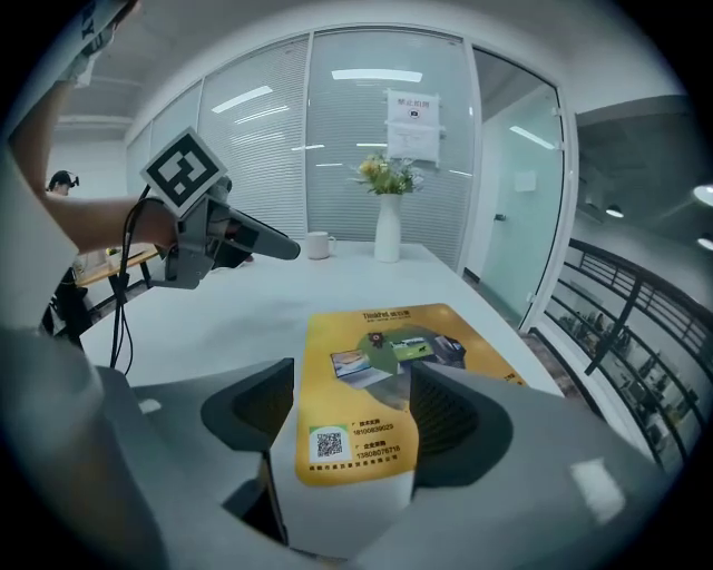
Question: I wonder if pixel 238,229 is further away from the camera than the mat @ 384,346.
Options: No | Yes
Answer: No

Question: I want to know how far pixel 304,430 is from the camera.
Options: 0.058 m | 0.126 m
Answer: 0.126 m

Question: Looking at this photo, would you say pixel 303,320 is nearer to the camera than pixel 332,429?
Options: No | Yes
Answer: No

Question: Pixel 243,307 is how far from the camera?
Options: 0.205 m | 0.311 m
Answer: 0.311 m

